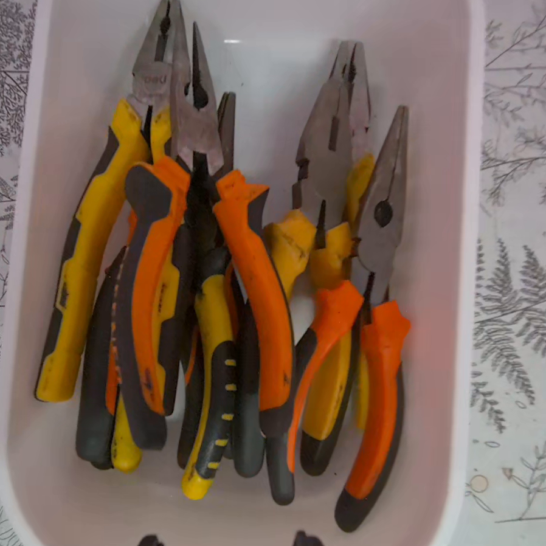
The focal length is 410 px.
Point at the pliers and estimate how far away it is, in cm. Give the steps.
Position in the image: (140, 132)
Opposite edges: (38, 398), (181, 14)
Size in the image = √((181 - 38)² + (398 - 14)²) = 410 px
Actual size ≈ 16.5 cm
Distance = focal length × actual size / size in the image = 410 × 16.5 / 410 = 16.5 cm
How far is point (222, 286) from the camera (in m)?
0.17
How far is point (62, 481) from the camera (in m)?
0.17
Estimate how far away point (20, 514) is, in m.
0.14
